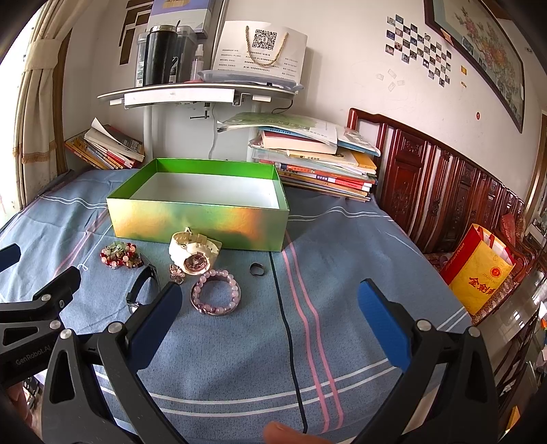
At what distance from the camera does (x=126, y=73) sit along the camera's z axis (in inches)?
17.93

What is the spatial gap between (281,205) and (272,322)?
0.176m

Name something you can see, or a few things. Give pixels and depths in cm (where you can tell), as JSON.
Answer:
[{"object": "white watch", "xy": [193, 253], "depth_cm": 22.4}, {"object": "carved wooden headboard", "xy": [444, 202], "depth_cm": 81.6}, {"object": "mixed bead bracelet", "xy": [120, 256]}, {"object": "pink bead bracelet", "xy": [215, 294]}, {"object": "open green box", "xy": [202, 222], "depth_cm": 27.1}, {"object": "black watch", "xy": [142, 287], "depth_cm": 21.5}]

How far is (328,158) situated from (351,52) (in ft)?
1.536

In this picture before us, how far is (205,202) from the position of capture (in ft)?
1.301

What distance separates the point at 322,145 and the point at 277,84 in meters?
0.169

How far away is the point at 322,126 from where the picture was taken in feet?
1.491

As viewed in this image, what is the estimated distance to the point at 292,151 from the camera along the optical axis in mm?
441

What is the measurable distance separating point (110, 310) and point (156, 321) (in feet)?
0.587

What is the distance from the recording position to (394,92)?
588 mm

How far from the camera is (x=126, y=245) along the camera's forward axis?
9.81 inches

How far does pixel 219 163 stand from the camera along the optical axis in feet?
1.389

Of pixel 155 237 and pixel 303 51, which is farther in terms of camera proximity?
pixel 303 51

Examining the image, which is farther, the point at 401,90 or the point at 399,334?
the point at 401,90

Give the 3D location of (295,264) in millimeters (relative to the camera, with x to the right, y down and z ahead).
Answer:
(36, 60, 290)

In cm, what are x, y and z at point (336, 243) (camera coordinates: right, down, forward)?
(11.4, 3.6, 34.7)

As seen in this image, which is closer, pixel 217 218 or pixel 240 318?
pixel 240 318

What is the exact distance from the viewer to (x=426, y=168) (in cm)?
73.9
